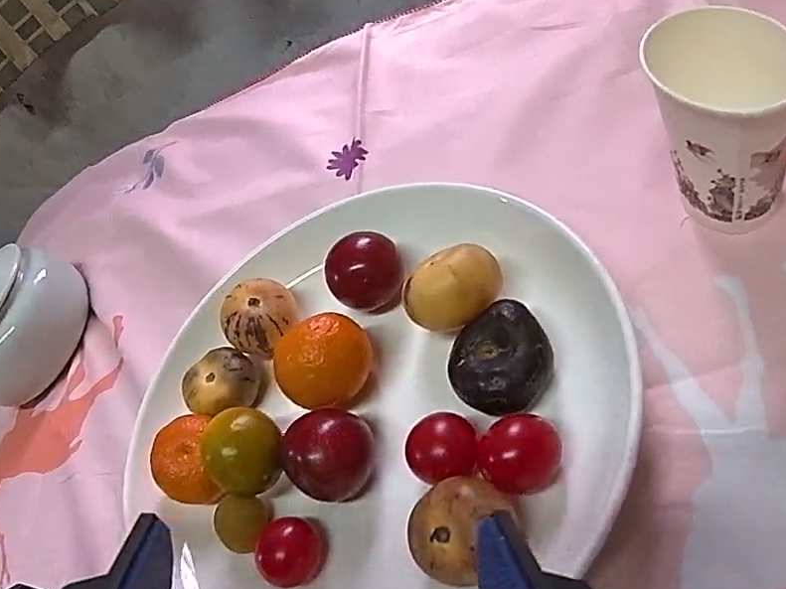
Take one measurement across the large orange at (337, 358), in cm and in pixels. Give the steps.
Real span ≈ 4.7 cm
Endpoints: (273, 365), (373, 355)
Apparent span = √((373 - 273)² + (365 - 355)²) = 100 px
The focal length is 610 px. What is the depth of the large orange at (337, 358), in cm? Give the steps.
Distance = focal length × real span / apparent span = 610 × 4.7 / 100 = 28.7 cm
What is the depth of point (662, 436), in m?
0.217
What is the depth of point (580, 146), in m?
0.299
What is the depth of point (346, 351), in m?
0.275
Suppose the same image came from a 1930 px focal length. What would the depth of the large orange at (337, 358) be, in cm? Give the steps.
Distance = focal length × real span / apparent span = 1930 × 4.7 / 100 = 90.7 cm
